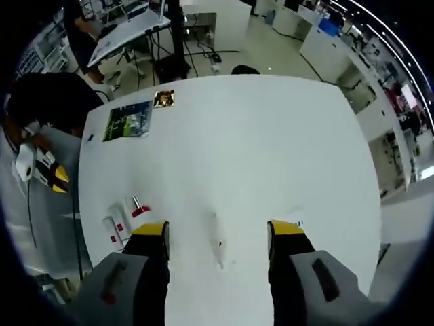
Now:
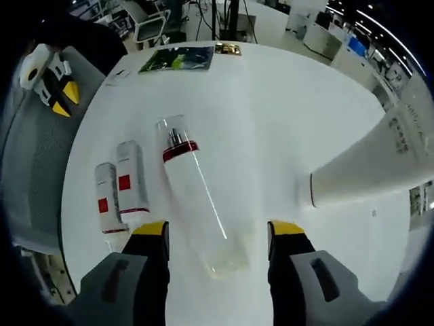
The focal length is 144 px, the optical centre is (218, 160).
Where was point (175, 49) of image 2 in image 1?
[125, 107]
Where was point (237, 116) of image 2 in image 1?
[167, 177]
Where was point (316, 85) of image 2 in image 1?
[244, 116]
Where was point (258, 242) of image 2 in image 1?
[187, 248]
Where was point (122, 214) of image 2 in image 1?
[123, 241]
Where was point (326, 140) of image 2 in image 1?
[238, 178]
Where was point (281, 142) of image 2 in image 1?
[196, 191]
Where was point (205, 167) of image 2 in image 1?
[154, 213]
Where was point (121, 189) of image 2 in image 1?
[119, 230]
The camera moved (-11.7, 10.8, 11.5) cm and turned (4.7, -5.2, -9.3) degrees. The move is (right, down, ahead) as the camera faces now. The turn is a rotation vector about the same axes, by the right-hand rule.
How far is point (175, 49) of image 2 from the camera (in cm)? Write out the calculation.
In image 1: (125, 107)
Lens distortion: too large to triangulate
Depth ≈ 27.2 cm
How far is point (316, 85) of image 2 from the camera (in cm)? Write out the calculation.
In image 1: (244, 116)
Lens distortion: too large to triangulate
Depth ≈ 24.8 cm
